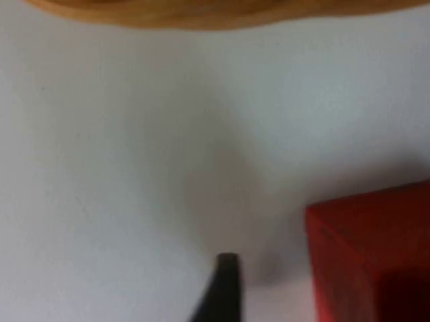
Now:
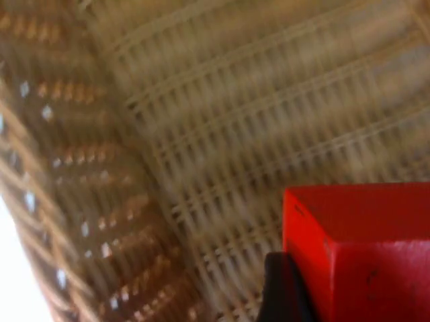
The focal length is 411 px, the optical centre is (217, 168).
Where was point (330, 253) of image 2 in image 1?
moved
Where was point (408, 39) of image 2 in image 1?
out of view
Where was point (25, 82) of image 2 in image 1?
out of view
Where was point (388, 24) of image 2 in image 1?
out of view
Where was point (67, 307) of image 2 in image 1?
out of view
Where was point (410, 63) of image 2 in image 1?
out of view
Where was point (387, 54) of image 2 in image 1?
out of view
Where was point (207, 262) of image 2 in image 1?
out of view
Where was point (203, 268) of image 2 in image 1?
out of view
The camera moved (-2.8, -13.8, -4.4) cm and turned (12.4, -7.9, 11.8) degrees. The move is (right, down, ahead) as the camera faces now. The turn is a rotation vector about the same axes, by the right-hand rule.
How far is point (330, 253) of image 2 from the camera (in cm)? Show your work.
Same point in image 1: it moved, so can't triangulate
Depth ≈ 8.1 cm
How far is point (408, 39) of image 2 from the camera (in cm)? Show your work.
Same point in image 1: out of view, so can't triangulate
Depth ≈ 16.6 cm
